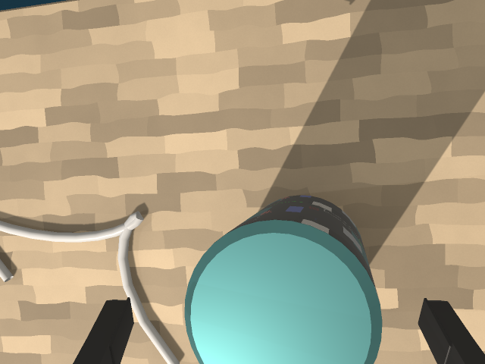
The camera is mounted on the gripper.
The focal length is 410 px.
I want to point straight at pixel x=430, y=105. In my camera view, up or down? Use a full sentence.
To line up on pixel x=430, y=105, the camera view shows the gripper should go up.
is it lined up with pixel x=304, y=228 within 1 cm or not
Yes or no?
no
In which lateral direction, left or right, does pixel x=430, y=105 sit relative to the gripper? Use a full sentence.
Aligning the TCP with pixel x=430, y=105 requires a shift to the right.
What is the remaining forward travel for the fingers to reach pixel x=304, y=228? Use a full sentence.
Measured along the approach axis, the fingertips are short of pixel x=304, y=228 by 1.2 cm.
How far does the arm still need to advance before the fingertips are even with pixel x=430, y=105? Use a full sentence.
In the pointing direction, the distance still to close between the jaws and pixel x=430, y=105 is 11.9 cm.
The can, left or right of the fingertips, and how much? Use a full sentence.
The side offset from the fingertips to the can works out to 0.3 cm right.
